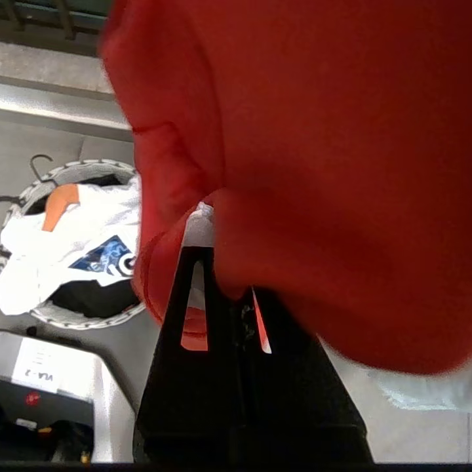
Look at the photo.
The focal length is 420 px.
the white label at column 37, row 372_width:
9.1 centimeters
